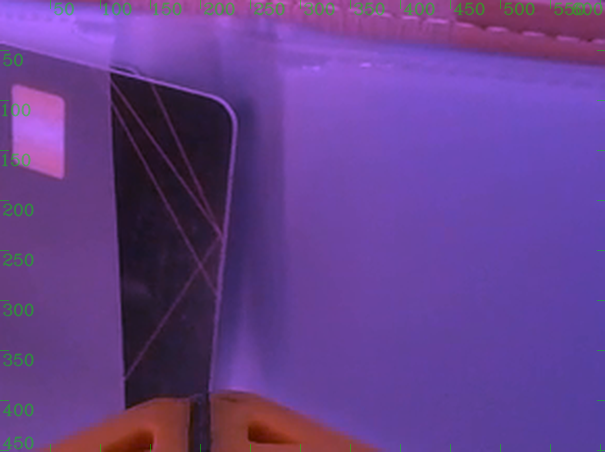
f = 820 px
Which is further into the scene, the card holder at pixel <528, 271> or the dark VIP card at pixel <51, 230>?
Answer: the dark VIP card
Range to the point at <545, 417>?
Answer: ~9.3 centimetres
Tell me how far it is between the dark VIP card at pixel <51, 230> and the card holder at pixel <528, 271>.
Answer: ~6.1 centimetres
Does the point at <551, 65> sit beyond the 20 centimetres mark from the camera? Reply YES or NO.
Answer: NO
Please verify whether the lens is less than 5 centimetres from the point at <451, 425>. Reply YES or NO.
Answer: NO
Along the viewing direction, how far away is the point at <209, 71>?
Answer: ~9.4 centimetres
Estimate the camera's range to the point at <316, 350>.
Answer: ~10.1 centimetres
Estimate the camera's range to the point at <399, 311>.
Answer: ~9.5 centimetres
